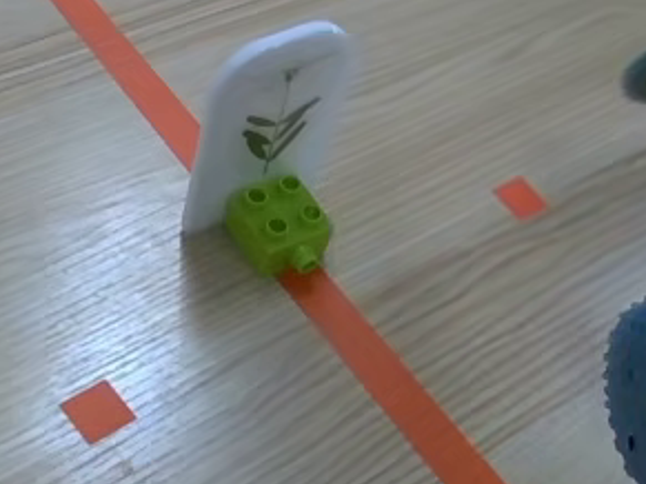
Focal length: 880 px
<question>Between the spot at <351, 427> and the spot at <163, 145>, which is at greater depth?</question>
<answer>The spot at <163, 145>.</answer>
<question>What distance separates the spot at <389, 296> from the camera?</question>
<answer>35.7 cm.</answer>
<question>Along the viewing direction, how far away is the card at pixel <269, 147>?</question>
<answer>33.7 cm.</answer>
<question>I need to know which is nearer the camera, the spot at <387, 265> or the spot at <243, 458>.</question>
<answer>The spot at <243, 458>.</answer>
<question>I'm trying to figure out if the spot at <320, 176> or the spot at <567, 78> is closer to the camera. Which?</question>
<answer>The spot at <320, 176>.</answer>
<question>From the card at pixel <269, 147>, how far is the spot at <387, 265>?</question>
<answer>7.1 cm.</answer>
